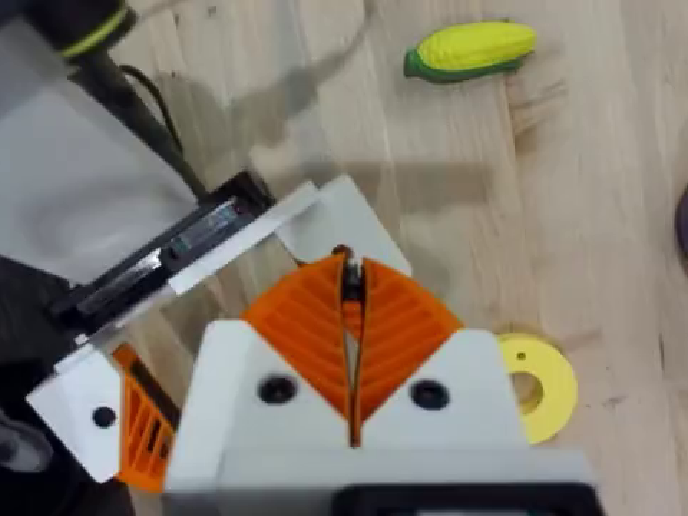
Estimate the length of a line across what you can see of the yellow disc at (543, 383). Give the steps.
True span ≈ 8.2 cm
Endpoints: (529, 333), (558, 431)
Apparent span = √((558 − 529)² + (431 − 333)²) = 102 px
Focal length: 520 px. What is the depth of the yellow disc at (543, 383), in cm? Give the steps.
Distance = focal length × true span ÷ apparent span = 520 × 8.2 ÷ 102 = 41.8 cm
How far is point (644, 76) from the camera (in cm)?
38.6
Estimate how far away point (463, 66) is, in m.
0.356
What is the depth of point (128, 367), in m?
0.243
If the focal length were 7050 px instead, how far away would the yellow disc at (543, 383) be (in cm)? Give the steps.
Distance = focal length × true span ÷ apparent span = 7050 × 8.2 ÷ 102 = 566.8 cm
